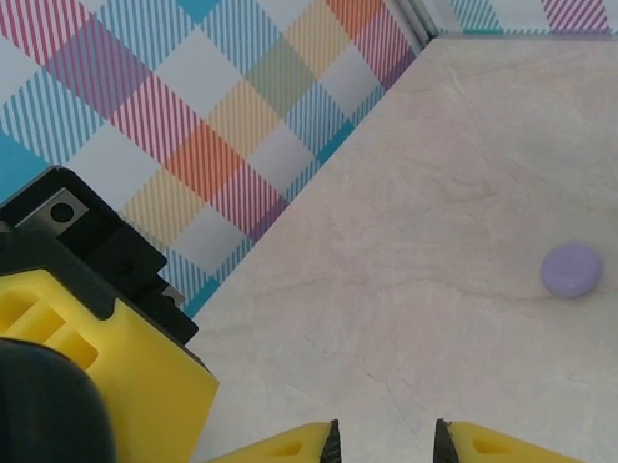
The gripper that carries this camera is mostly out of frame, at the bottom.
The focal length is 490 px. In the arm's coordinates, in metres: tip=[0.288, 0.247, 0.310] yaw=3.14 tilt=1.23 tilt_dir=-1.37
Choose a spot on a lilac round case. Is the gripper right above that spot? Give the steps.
Lilac round case: pixel (572, 270)
Spot straight below the gripper: below the picture
Error right in the picture ~ 0.028 m
Error up in the picture ~ 0.234 m
Picture right, in the arm's axes = (cos(yaw), sin(yaw)) = (cos(3.14), sin(3.14)) = (-1.000, 0.002)
Picture up, in the arm's axes = (-sin(yaw), cos(yaw)) = (-0.002, -1.000)
Move = error right * picture right + error up * picture up = 0.028 * (-1.000, 0.002) + 0.234 * (-0.002, -1.000) = (-0.028, -0.234) m
Target = tip + move = (0.288, 0.247) + (-0.028, -0.234) = (0.260, 0.013) m
Length of the move = sqrt((-0.028)**2 + (-0.234)**2) = 0.236 m
Lined up (within 0.02 m)? 0.236 >= 0.02, so no
